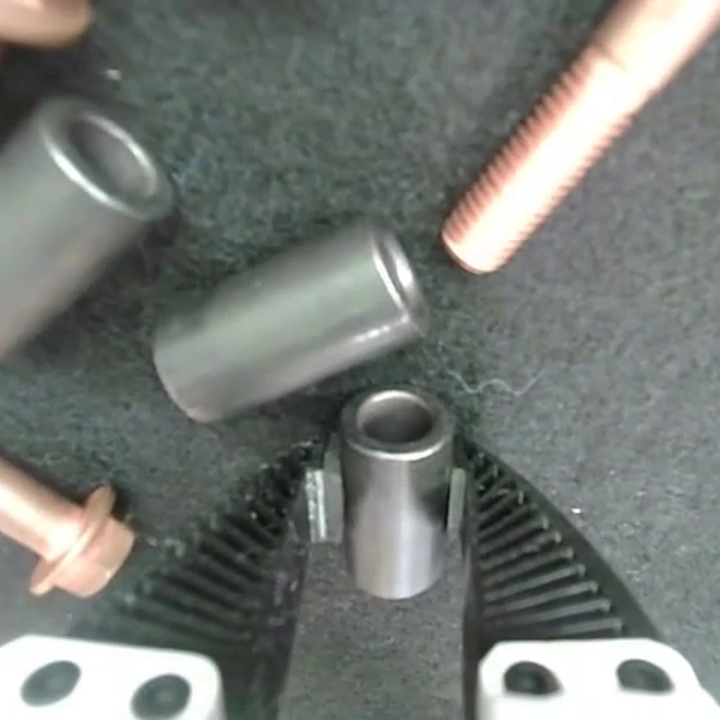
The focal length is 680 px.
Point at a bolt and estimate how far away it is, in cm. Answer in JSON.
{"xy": [647, 38], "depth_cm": 8.0}
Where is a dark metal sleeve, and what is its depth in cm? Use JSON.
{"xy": [74, 191], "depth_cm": 8.4}
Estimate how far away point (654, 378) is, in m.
0.110
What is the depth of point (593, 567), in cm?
9.2
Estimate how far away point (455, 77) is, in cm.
8.7
